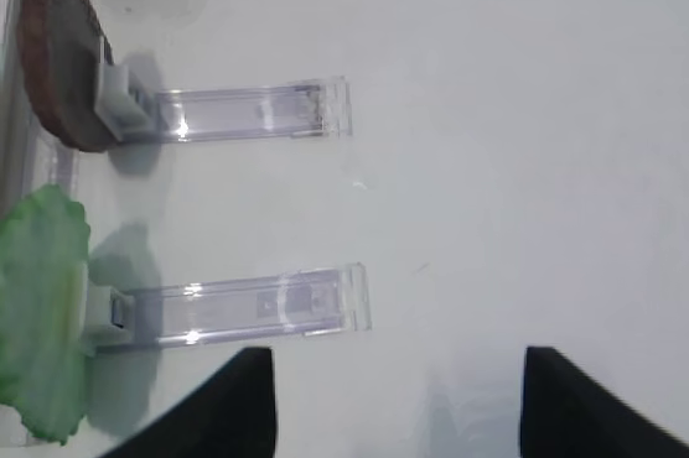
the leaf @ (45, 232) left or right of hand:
left
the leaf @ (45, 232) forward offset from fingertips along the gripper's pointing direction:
154 mm
